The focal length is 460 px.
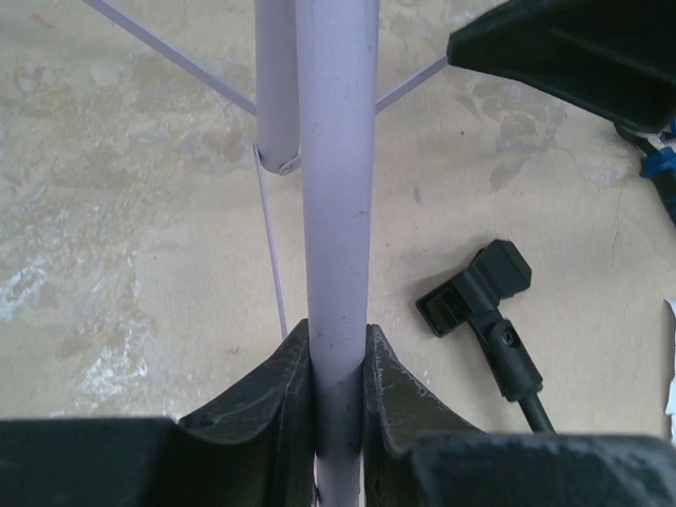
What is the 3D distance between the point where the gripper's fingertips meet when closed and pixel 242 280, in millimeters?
123

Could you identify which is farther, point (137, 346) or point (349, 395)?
point (137, 346)

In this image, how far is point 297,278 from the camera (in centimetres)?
26.4

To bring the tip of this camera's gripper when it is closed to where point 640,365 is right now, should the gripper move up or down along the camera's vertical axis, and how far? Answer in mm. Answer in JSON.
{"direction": "down", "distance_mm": 50}

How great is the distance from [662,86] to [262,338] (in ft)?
0.697

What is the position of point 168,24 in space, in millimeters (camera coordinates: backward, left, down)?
(-282, 103, -139)

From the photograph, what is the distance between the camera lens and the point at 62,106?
0.261 metres

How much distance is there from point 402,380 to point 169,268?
0.630ft

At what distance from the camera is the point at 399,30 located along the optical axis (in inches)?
12.18

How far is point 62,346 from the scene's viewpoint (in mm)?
237

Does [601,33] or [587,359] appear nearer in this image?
[601,33]

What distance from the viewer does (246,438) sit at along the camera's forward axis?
0.056 m

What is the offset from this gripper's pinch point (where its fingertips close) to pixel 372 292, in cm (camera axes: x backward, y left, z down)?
(-12.1, -1.9, -0.2)

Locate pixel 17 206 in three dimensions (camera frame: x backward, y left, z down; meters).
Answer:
(-0.247, 0.167, -0.025)

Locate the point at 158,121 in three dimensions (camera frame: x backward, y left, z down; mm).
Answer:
(-269, 103, -76)

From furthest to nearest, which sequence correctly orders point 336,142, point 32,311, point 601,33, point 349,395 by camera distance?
point 32,311
point 601,33
point 349,395
point 336,142

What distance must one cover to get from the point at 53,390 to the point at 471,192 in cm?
26.0

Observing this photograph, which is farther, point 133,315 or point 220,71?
point 220,71

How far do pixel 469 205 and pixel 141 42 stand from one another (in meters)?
0.224

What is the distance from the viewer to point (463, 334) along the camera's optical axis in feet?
0.896

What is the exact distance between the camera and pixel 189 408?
24.1 cm

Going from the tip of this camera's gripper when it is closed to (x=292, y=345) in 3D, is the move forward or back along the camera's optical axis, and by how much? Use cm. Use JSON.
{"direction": "back", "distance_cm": 3.2}

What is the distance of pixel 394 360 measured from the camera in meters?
0.106

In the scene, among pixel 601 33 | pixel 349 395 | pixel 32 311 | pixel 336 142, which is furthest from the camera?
pixel 32 311

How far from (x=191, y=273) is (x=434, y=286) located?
0.141 meters

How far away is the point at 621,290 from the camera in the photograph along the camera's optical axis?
0.299m

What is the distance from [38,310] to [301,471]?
20.4 cm
